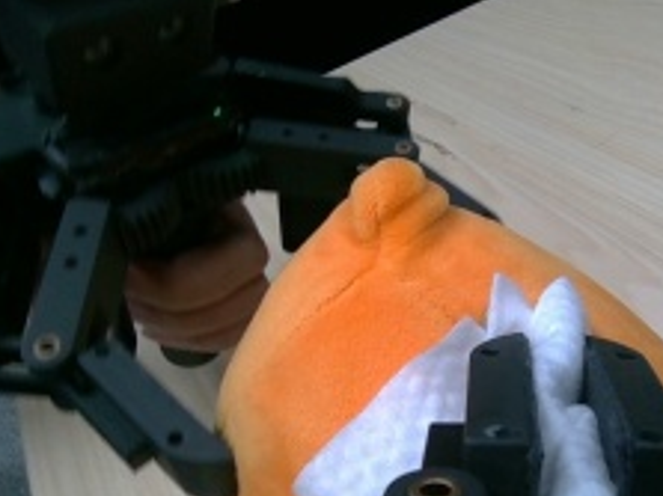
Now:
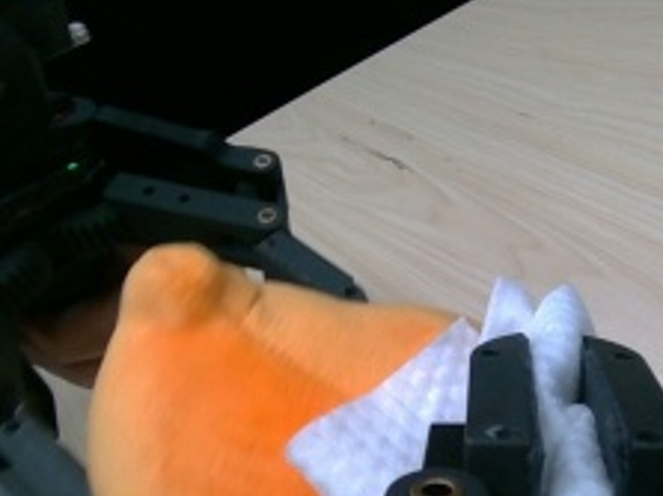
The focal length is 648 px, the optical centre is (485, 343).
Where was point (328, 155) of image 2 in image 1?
hidden
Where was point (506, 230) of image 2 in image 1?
[558, 228]
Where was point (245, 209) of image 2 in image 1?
moved
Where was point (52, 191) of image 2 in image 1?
moved
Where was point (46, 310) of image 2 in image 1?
moved
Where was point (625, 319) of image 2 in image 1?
out of view
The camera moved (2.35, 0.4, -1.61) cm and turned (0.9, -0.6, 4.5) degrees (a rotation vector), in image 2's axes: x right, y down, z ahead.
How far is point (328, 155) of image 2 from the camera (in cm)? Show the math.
In image 1: hidden, so can't triangulate
Estimated depth ≈ 45.2 cm
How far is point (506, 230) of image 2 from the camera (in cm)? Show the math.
In image 1: (558, 228)
Lens distortion: small
With the camera's turn undone = (558, 228) rotated by (-0.9, 0.6, -4.5) degrees = (556, 233)
Disparity in x = 556 - 506 = 50 px
Pixels from centre = 556 - 485 = 71 px
Depth = (focal length * move right - pixels from centre * move ahead) / disparity = (648 * 2.35 - 71 * (-1.61)) / 50 = (1522.8 - (-114.31)) / 50 = 1637.11 / 50 = 32.7 cm
